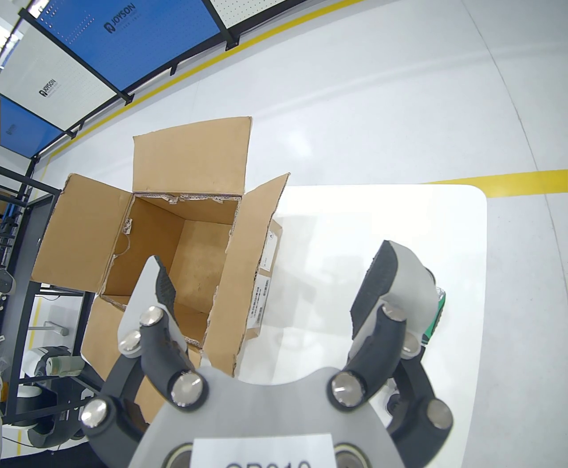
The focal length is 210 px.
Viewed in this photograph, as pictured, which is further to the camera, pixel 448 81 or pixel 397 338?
pixel 448 81

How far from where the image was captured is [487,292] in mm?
696

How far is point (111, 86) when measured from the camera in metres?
2.24

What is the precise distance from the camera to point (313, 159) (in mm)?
1178

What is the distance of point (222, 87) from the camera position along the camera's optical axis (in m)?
1.76

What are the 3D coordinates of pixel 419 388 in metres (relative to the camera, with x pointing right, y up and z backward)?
(0.049, -0.052, -0.068)

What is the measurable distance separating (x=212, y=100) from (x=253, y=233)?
6.292 ft

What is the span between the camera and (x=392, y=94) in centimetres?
107.9

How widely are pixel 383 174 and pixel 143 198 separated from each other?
0.98 metres

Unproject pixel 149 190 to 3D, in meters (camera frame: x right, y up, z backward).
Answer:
(-0.250, 0.088, -0.434)

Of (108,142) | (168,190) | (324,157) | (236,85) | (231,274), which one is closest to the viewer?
(231,274)

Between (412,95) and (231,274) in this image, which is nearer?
(231,274)

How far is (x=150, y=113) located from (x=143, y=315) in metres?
2.69

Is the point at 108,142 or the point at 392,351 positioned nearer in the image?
the point at 392,351

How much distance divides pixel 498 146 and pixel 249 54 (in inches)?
74.02

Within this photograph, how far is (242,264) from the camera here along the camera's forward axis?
291 mm

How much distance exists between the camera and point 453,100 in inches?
36.76

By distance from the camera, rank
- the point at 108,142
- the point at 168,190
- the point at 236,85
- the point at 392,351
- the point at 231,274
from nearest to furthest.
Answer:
the point at 392,351
the point at 231,274
the point at 168,190
the point at 236,85
the point at 108,142

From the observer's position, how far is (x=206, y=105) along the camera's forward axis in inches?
69.88

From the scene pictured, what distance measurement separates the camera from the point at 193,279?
1.715 feet

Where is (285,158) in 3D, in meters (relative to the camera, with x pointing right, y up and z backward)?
(0.070, 0.440, -1.261)

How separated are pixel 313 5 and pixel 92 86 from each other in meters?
2.43

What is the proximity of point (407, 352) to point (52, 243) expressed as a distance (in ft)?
1.87
